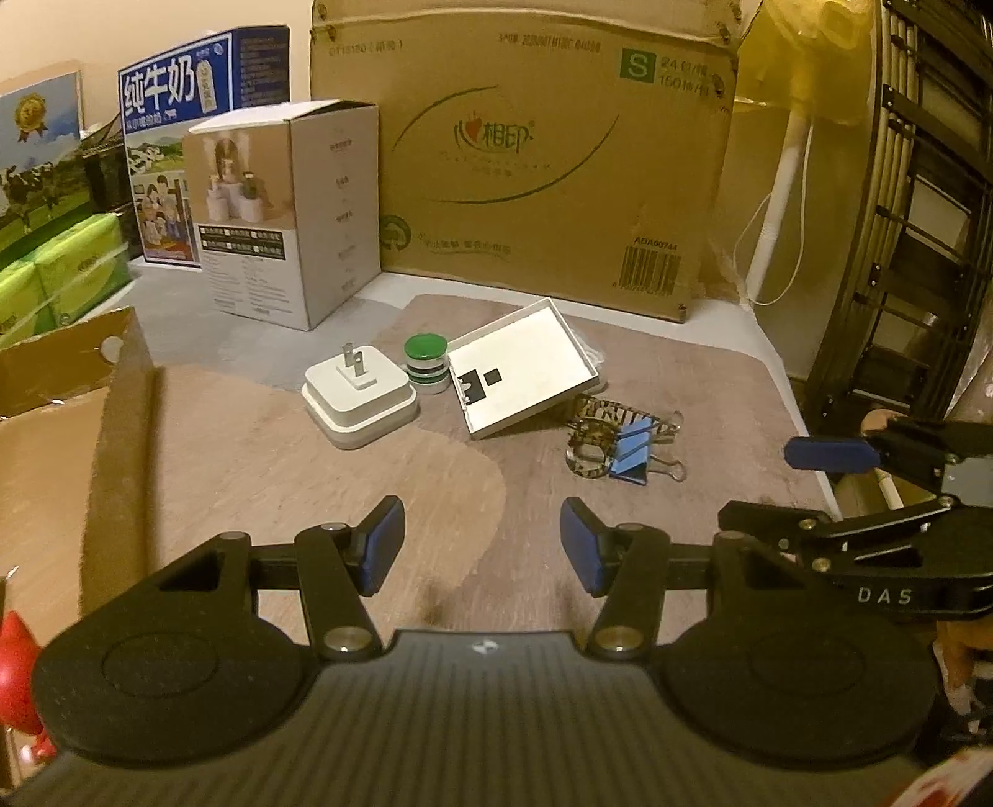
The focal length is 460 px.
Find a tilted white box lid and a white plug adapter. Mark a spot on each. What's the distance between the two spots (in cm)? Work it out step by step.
Tilted white box lid: at (524, 373), depth ≈ 30.7 cm
White plug adapter: at (359, 397), depth ≈ 27.1 cm
Gap in the image plane ≈ 10.3 cm
Depth gap = 30.7 − 27.1 = 3.6 cm
Total distance = √(gap in the image plane² + depth gap²) = √(10.3² + 3.6²) = 10.9 cm
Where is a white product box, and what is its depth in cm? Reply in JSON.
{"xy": [292, 211], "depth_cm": 30.7}
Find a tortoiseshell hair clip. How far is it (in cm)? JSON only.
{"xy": [593, 435], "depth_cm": 29.5}
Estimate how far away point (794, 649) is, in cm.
4.9
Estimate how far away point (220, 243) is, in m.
0.344
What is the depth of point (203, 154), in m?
0.293
